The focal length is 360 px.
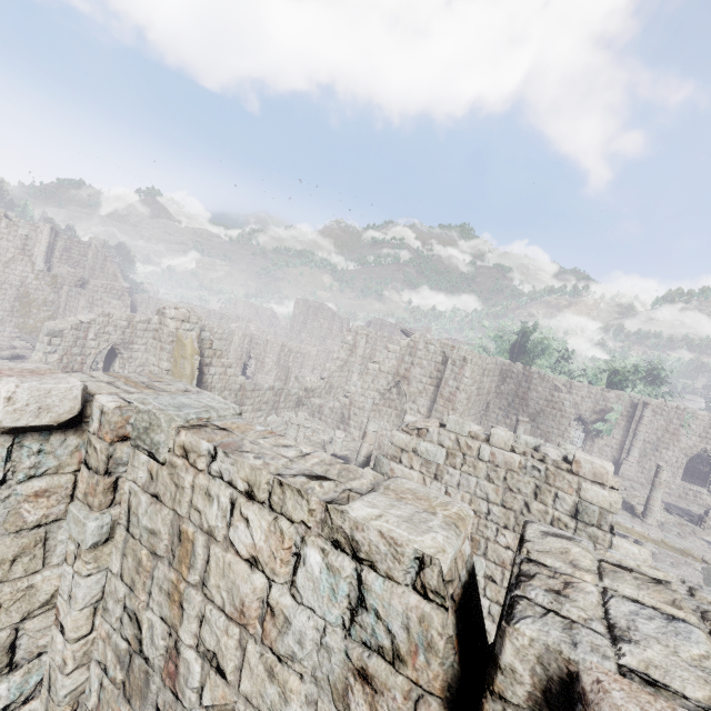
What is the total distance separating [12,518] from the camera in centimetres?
307

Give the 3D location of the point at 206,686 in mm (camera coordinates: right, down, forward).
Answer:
(-1184, 2618, 2816)

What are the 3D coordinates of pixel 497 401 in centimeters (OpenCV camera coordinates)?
(1050, 342, 2636)

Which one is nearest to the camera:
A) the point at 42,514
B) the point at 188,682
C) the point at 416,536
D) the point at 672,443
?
the point at 416,536

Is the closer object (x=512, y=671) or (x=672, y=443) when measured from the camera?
(x=512, y=671)

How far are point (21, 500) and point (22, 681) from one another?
6.29 feet

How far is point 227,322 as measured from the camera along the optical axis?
53.9m

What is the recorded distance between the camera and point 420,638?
1982 millimetres

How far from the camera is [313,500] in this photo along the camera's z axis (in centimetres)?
237

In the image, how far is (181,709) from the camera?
2936 mm

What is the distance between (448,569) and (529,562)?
47 cm

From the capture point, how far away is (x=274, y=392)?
834 inches

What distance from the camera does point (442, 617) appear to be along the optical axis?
6.32 ft

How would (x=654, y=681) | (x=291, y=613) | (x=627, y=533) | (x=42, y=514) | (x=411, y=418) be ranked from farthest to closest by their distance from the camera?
(x=627, y=533)
(x=411, y=418)
(x=42, y=514)
(x=291, y=613)
(x=654, y=681)

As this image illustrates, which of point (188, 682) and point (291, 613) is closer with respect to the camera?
point (291, 613)

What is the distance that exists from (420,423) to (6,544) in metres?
7.60

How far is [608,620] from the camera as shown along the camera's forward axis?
66.1 inches

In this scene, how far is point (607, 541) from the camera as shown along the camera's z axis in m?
6.85

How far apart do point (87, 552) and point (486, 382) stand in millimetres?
22724

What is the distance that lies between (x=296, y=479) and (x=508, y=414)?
2654cm

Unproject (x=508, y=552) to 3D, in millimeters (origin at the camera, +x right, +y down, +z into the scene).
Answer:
(3332, 4301, 7754)

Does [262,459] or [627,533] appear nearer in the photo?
[262,459]

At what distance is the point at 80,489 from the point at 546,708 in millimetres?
3956
